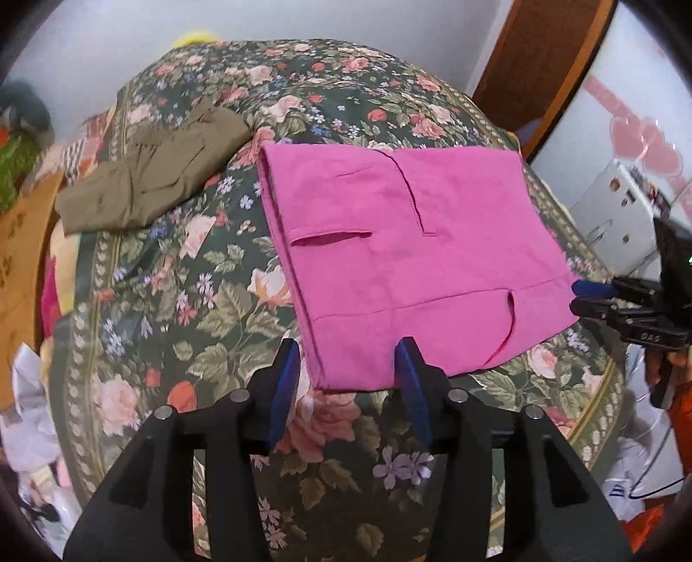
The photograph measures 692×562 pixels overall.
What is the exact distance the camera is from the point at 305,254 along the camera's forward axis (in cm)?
15.7

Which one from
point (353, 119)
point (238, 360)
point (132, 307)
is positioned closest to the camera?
point (238, 360)

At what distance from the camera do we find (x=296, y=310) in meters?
0.144

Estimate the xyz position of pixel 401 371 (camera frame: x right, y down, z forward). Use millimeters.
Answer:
(22, 38, 104)

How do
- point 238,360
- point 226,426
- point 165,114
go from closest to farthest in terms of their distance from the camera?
point 226,426 < point 238,360 < point 165,114

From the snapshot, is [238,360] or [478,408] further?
[238,360]

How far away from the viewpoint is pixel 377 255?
0.166 meters

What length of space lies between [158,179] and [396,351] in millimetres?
376

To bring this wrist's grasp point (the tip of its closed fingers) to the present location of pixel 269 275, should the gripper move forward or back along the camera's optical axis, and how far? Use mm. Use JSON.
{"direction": "forward", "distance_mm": 31}

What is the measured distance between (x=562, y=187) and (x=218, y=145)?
1520 millimetres

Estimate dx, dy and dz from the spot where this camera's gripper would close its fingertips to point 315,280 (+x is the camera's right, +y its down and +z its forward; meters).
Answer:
(-0.017, -0.034, 0.018)

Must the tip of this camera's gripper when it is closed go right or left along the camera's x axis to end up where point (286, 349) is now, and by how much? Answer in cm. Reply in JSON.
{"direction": "left", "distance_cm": 2.5}

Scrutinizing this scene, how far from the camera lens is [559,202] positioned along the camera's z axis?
35.8 cm

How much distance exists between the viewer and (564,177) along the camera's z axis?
959 millimetres

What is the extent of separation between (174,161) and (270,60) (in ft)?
1.170

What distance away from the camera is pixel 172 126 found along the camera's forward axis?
13.73 inches

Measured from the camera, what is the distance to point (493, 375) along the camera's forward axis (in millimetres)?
136

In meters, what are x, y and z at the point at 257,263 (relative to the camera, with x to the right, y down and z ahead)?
(-0.059, -0.010, 0.168)

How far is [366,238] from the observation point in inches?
6.74

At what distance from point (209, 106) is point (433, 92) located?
421mm

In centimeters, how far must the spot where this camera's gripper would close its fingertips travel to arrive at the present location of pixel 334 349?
0.8

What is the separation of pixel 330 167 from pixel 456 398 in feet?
0.572

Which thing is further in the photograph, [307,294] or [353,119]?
[353,119]

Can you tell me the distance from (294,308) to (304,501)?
102mm

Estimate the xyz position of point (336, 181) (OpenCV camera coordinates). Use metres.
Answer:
(-0.008, -0.071, 0.185)

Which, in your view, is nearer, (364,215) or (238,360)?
(238,360)

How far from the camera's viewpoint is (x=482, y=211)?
234 millimetres
